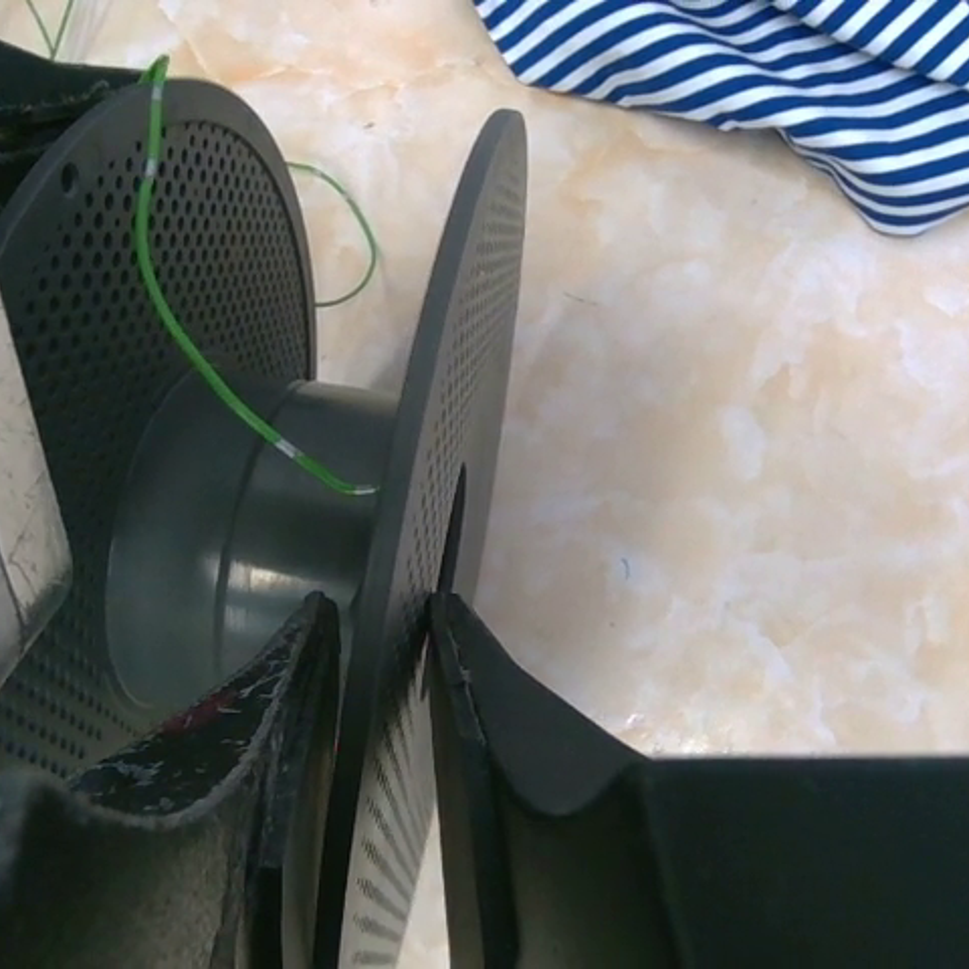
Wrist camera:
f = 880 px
Please check if the fingers are aligned to the black round spool @ <186, 499> within 20 millimetres.
a) No b) Yes
a
Side offset from my fingertips to the striped cloth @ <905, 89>?
a) 158 millimetres left b) 158 millimetres right
b
How far ahead, along the approach direction, is the black round spool @ <186, 499> from the gripper fingers?
a) 28 millimetres b) 53 millimetres c) 8 millimetres d) 15 millimetres
a
Tell me whether the jaws would still fall short of the striped cloth once pushed 400 millimetres along their axis.
a) Yes b) No
b
